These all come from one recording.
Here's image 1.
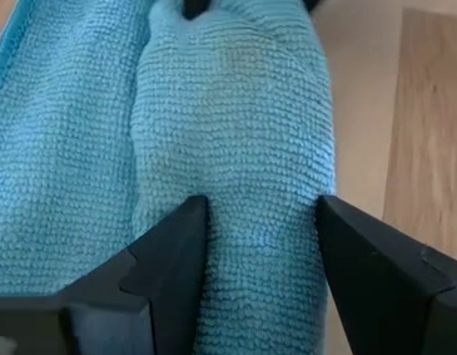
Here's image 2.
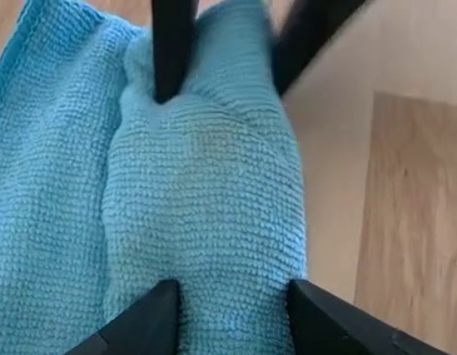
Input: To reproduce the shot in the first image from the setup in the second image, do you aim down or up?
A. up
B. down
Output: B.
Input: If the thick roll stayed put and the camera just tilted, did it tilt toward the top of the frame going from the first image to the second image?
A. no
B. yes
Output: B.
